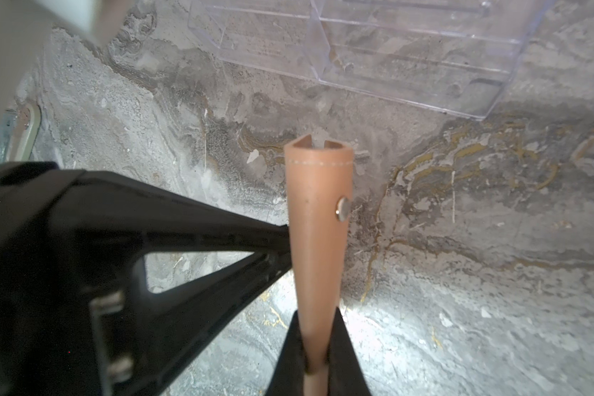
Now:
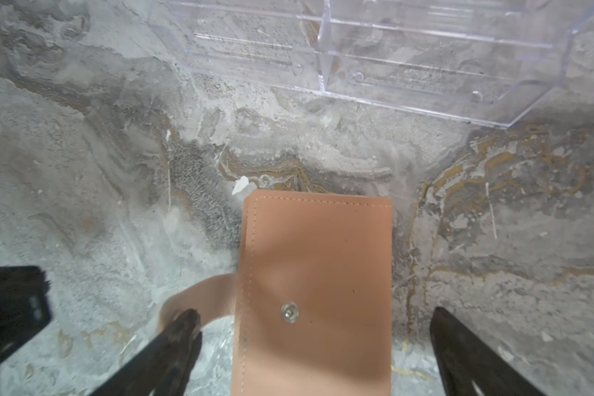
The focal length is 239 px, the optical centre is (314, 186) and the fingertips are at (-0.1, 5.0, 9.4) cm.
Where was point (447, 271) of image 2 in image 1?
[405, 245]
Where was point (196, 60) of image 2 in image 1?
[225, 51]
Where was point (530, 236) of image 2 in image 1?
[486, 224]
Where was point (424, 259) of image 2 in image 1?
[387, 232]
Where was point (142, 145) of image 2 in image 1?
[188, 120]
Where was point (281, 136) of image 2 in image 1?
[285, 118]
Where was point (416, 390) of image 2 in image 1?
[367, 332]
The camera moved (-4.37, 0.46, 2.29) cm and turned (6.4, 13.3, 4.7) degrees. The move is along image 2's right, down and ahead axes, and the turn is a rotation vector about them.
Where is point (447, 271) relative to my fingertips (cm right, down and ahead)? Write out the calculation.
In image 1: (405, 245)
Lens distortion: small
Without the rotation = (405, 245) rotated by (-6.4, -13.3, -4.7) degrees = (353, 264)
Parallax in x = 353 - 447 = -94 px
Pixels from centre = 353 - 314 = 39 px
Depth = (focal length * move right - pixels from centre * move ahead) / parallax = (239 * (-4.37) - 39 * 2.29) / (-94) = (-1044.43 - 89.31) / (-94) = -1133.74 / (-94) = 12.1 cm
Right of the camera: about 6.8 cm
Down from the camera: about 4.0 cm
From the fingertips = (right, down, depth) - fingertips = (6.8, 4.0, 12.1) - (-0.1, 5.0, 9.4) = (6.9, -1.0, 2.7) cm
If I closed now, would that point be between the fingertips? no
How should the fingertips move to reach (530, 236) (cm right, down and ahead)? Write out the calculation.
In image 1: (486, 224)
Lens distortion: small
Without the rotation = (486, 224) rotated by (-6.4, -13.3, -4.7) degrees = (418, 235)
Parallax in x = 418 - 530 = -112 px
Pixels from centre = 418 - 314 = 104 px
Depth = (focal length * move right - pixels from centre * move ahead) / parallax = (239 * (-4.37) - 104 * 2.29) / (-112) = (-1044.43 - 238.16) / (-112) = -1282.59 / (-112) = 11.5 cm
Right of the camera: about 10.5 cm
Down from the camera: about 2.2 cm
From the fingertips = (right, down, depth) - fingertips = (10.5, 2.2, 11.5) - (-0.1, 5.0, 9.4) = (10.6, -2.8, 2.1) cm
If I closed now, would that point be between the fingertips? no
